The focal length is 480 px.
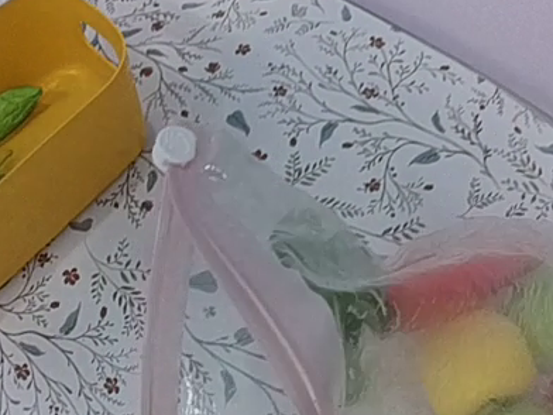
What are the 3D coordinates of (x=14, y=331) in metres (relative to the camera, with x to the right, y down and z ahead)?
(-0.236, 0.108, 0.378)

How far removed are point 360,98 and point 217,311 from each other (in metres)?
0.247

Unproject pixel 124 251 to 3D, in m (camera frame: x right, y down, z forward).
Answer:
(-0.133, 0.038, 0.406)

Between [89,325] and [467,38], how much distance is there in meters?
0.467

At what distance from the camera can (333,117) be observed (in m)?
0.455

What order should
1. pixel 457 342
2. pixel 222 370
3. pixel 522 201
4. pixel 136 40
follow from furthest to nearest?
pixel 136 40, pixel 522 201, pixel 222 370, pixel 457 342

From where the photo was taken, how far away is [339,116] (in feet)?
1.496

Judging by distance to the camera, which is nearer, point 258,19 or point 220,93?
point 220,93

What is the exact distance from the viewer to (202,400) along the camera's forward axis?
35.0 centimetres

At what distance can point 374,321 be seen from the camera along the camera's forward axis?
0.354 meters

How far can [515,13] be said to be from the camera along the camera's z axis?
40.0 centimetres

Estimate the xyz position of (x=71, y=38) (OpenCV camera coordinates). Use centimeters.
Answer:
(-22.2, -17.9, 46.3)

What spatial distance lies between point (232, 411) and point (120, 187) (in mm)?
225

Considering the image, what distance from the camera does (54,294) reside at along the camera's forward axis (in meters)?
0.391

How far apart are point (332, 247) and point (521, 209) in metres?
0.181

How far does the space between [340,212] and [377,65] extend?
17.8 cm

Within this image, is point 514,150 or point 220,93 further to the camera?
point 220,93

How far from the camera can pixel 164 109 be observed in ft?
1.553

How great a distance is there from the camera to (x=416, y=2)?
479 mm

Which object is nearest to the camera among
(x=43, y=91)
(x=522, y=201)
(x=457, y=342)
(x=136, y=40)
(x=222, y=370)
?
(x=457, y=342)

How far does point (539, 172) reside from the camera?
415mm

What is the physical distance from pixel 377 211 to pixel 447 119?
0.419 ft

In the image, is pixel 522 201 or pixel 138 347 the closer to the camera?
pixel 138 347
